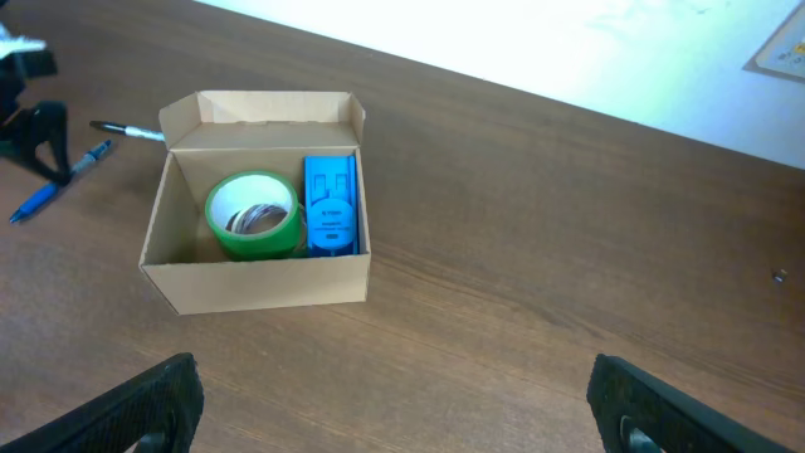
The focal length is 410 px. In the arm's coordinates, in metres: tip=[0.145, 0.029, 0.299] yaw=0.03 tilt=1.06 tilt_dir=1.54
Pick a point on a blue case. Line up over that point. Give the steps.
Blue case: at (331, 188)
Going straight down, the gripper lands: below the image
Offset right in the image: about -0.047 m
Offset up in the image: about 0.258 m
Image right, in the arm's axes = (cos(yaw), sin(yaw)) = (cos(0.03), sin(0.03)) = (1.000, 0.030)
Image up, in the arm's axes = (-sin(yaw), cos(yaw)) = (-0.030, 1.000)
Move = offset right * image right + offset up * image up = -0.047 * (1.000, 0.030) + 0.258 * (-0.030, 1.000) = (-0.055, 0.257) m
New position = tip + move = (0.145, 0.029) + (-0.055, 0.257) = (0.090, 0.286) m
Distance to move = sqrt((-0.055)^2 + 0.257^2) = 0.263 m
Already lined up (within 0.02 m)? 0.263 >= 0.02, so no
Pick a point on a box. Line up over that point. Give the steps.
Box: at (235, 131)
Going straight down, the gripper lands: below the image
Offset right in the image: about -0.162 m
Offset up in the image: about 0.326 m
Image right, in the arm's axes = (cos(yaw), sin(yaw)) = (cos(0.03), sin(0.03)) = (1.000, 0.030)
Image up, in the arm's axes = (-sin(yaw), cos(yaw)) = (-0.030, 1.000)
Move = offset right * image right + offset up * image up = -0.162 * (1.000, 0.030) + 0.326 * (-0.030, 1.000) = (-0.172, 0.321) m
New position = tip + move = (0.145, 0.029) + (-0.172, 0.321) = (-0.027, 0.350) m
Distance to move = sqrt((-0.172)^2 + 0.321^2) = 0.364 m
Already lined up (within 0.02 m)? 0.364 >= 0.02, so no
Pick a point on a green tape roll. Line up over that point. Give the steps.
Green tape roll: at (249, 189)
Going straight down, the gripper lands: below the image
Offset right in the image: about -0.136 m
Offset up in the image: about 0.260 m
Image right, in the arm's axes = (cos(yaw), sin(yaw)) = (cos(0.03), sin(0.03)) = (1.000, 0.030)
Image up, in the arm's axes = (-sin(yaw), cos(yaw)) = (-0.030, 1.000)
Move = offset right * image right + offset up * image up = -0.136 * (1.000, 0.030) + 0.260 * (-0.030, 1.000) = (-0.144, 0.256) m
New position = tip + move = (0.145, 0.029) + (-0.144, 0.256) = (0.001, 0.285) m
Distance to move = sqrt((-0.144)^2 + 0.256^2) = 0.294 m
Already lined up (within 0.02 m)? 0.294 >= 0.02, so no
